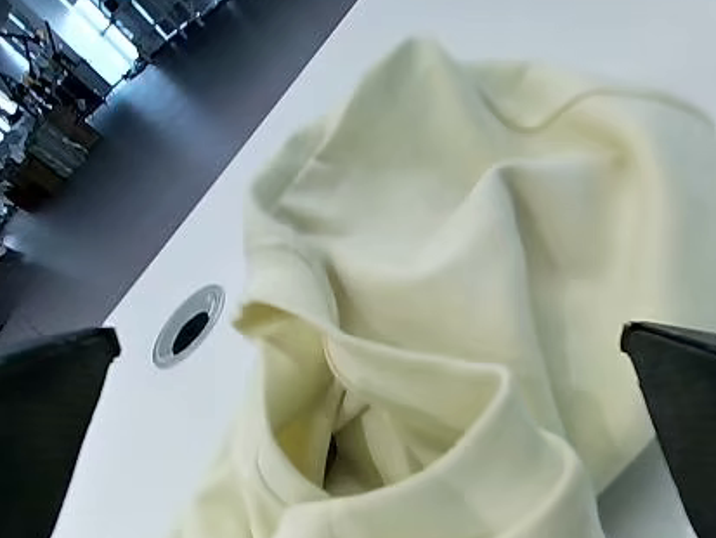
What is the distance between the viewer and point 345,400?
164 mm

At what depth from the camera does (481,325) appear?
13.1 centimetres

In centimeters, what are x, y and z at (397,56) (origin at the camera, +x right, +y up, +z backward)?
(1.6, 7.8, -20.6)

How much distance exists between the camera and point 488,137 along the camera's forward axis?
0.19 metres

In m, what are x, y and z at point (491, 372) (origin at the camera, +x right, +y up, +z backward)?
(0.030, -0.023, -0.114)

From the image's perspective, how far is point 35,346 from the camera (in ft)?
0.26

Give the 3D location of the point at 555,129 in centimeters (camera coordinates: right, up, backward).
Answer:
(7.0, 4.9, -18.6)

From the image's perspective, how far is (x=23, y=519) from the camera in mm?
73

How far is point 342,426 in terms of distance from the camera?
165 mm

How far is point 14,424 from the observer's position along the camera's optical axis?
0.07 meters

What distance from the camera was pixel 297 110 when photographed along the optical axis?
1.671 ft

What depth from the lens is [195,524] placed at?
199 mm

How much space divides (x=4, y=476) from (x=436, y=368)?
0.08m
